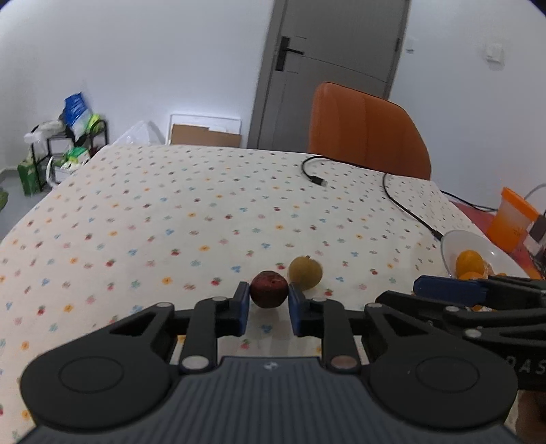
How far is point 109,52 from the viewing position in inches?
43.26

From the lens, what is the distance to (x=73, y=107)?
1.091m

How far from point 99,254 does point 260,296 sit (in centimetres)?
14.3

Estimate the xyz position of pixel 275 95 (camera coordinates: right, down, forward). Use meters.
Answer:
(0.024, -0.826, 1.440)

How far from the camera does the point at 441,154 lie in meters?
1.042

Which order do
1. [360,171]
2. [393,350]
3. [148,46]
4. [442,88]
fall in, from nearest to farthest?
1. [393,350]
2. [360,171]
3. [442,88]
4. [148,46]

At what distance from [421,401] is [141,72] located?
179.5 centimetres

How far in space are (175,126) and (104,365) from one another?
1.637 meters

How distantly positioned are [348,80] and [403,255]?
1554 millimetres

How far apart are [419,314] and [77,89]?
2.056 metres

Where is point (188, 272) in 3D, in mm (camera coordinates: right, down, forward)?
(-64, 34, 189)

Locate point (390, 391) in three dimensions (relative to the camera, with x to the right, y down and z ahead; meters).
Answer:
(0.028, 0.038, 0.045)

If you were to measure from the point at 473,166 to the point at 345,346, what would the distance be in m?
1.201

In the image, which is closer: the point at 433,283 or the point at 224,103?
the point at 433,283

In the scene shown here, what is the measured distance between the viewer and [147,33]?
1087mm

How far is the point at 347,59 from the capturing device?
4.329ft

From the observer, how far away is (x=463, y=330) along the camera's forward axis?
85 millimetres

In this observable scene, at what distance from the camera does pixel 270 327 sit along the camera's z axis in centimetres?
16.3

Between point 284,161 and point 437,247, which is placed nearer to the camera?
point 437,247

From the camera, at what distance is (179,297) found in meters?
0.168

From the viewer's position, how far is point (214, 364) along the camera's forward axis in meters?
0.061

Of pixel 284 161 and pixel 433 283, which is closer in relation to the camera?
pixel 433 283

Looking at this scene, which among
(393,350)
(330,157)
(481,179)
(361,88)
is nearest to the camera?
(393,350)
